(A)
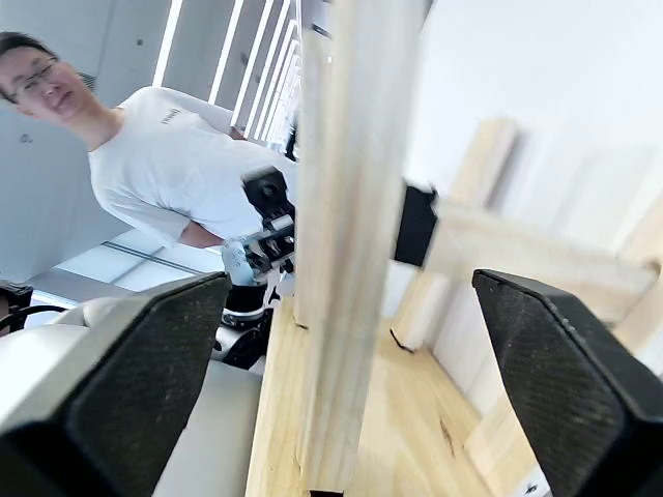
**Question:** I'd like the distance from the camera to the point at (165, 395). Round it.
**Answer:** About 0.07 meters

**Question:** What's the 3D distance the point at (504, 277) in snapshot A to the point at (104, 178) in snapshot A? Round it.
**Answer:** About 1.05 meters

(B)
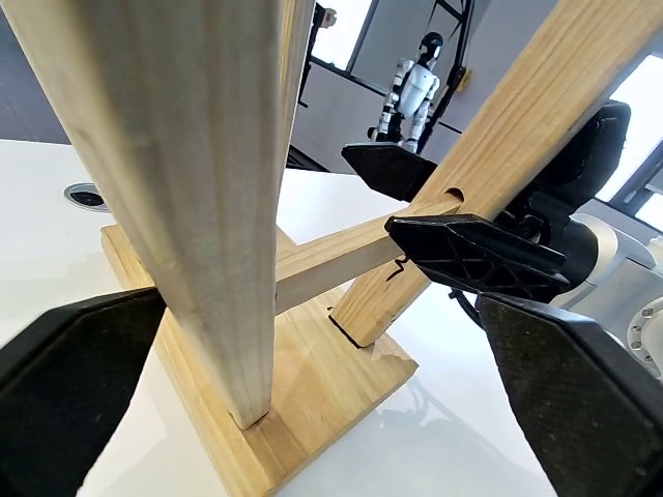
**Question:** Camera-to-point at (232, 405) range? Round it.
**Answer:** About 0.15 meters

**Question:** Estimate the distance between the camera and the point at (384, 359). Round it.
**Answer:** About 0.25 meters

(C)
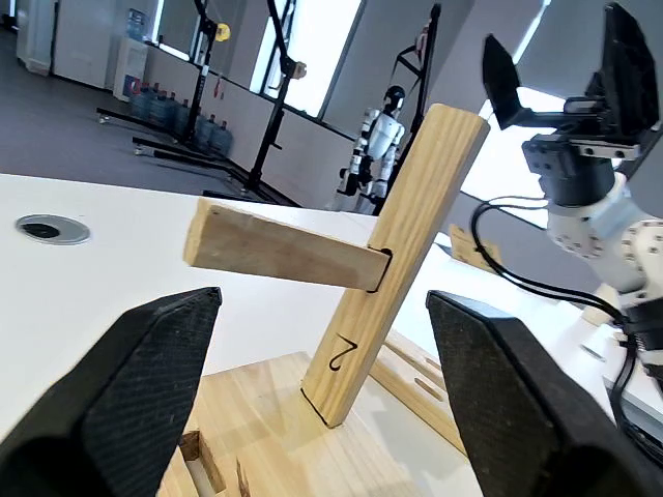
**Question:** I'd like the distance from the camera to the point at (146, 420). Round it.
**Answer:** About 0.06 meters

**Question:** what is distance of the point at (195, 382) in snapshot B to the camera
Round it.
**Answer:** About 0.19 meters

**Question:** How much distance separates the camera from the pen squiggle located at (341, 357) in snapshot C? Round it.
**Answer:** About 0.21 meters

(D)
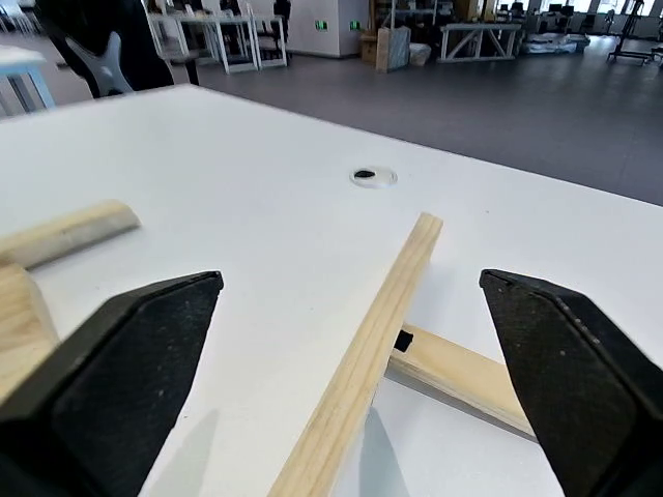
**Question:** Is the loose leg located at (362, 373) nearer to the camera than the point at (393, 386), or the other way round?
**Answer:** The loose leg located at (362, 373)

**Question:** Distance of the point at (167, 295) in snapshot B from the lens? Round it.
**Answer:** About 0.08 meters

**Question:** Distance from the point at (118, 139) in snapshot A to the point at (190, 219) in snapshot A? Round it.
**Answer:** About 0.27 meters

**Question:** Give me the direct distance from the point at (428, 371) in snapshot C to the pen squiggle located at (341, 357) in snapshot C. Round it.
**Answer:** About 0.16 meters

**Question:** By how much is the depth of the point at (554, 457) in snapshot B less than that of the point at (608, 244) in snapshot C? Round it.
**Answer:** 0.22 meters

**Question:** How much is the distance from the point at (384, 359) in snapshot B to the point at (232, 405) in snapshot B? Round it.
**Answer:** About 0.14 meters

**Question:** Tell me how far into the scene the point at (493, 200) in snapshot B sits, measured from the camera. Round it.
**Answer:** About 0.15 meters

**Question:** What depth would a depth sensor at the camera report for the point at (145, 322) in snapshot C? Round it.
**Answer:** About 0.06 meters

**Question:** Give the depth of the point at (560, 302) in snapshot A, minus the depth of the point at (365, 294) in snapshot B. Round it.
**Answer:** -0.17 meters

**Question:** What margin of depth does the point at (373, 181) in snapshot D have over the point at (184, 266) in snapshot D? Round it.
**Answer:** About 0.12 meters

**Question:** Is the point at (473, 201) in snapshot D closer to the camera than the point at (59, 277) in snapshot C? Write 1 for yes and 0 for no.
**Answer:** 0

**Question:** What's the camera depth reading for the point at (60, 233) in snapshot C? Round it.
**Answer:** About 0.31 meters

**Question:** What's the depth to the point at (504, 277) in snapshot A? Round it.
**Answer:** About 0.09 meters

